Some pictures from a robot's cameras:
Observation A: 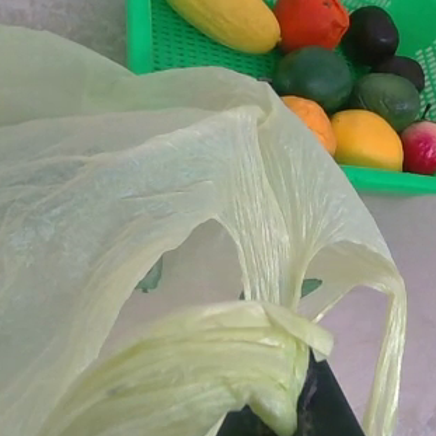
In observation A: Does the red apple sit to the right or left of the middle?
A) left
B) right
B
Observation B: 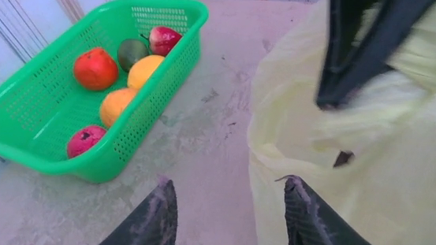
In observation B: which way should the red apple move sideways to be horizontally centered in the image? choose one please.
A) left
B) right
B
